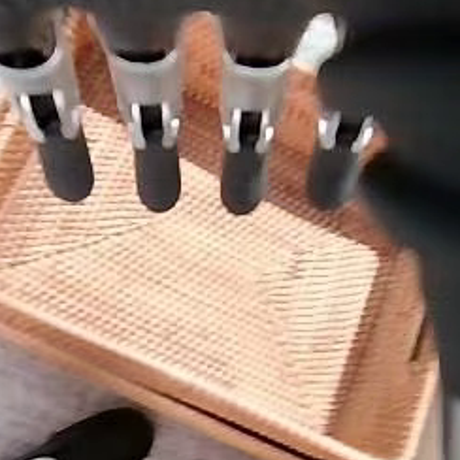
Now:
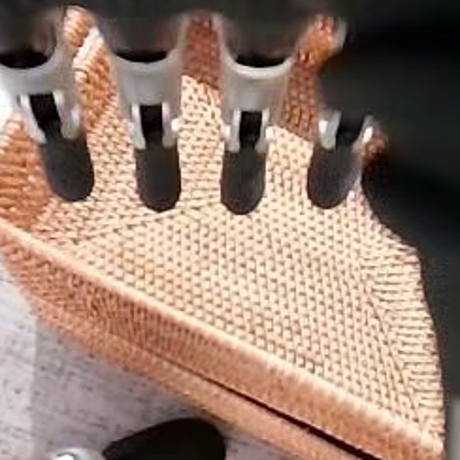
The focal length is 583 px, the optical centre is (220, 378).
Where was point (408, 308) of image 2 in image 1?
[298, 314]
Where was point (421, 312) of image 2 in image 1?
[308, 318]
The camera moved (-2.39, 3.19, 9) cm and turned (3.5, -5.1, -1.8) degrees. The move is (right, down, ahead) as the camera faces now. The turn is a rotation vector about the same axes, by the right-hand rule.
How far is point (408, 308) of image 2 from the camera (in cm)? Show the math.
Match in image 1: (298, 314)
Lens distortion: small
Without the rotation = (298, 314) rotated by (-3.5, 5.1, 1.8) degrees = (353, 352)
Disparity in x = 353 - 408 = -55 px
Pixels from centre = 353 - 220 = 133 px
Depth = (focal length * move right - pixels from centre * move ahead) / disparity = (583 * (-2.39) - 133 * 9) / (-55) = (-1393.37 - 1197) / (-55) = -2590.37 / (-55) = 47.1 cm
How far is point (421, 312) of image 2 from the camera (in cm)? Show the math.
Match in image 1: (308, 318)
Lens distortion: small
Without the rotation = (308, 318) rotated by (-3.5, 5.1, 1.8) degrees = (363, 357)
Disparity in x = 363 - 421 = -58 px
Pixels from centre = 363 - 220 = 143 px
Depth = (focal length * move right - pixels from centre * move ahead) / disparity = (583 * (-2.39) - 143 * 9) / (-58) = (-1393.37 - 1287) / (-58) = -2680.37 / (-58) = 46.2 cm
